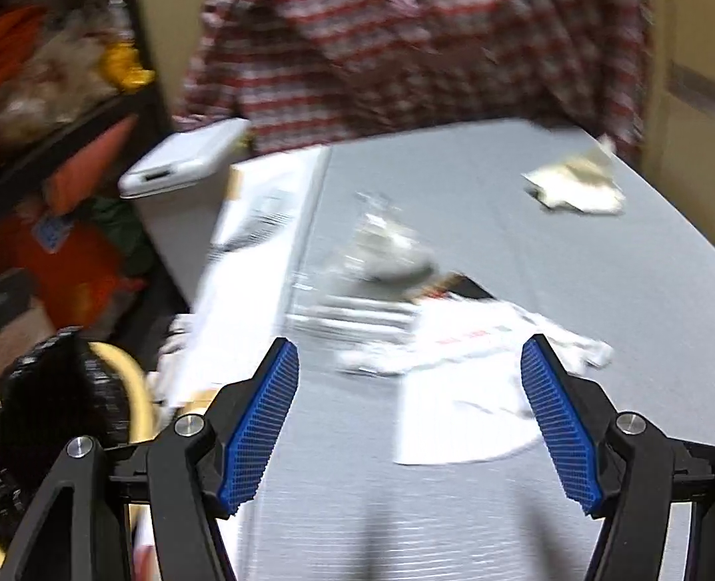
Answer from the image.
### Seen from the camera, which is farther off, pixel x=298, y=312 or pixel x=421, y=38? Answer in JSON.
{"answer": "pixel x=421, y=38"}

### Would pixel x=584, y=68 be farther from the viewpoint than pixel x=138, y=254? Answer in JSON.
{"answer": false}

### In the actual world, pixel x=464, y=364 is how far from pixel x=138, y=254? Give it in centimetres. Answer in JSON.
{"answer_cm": 78.9}

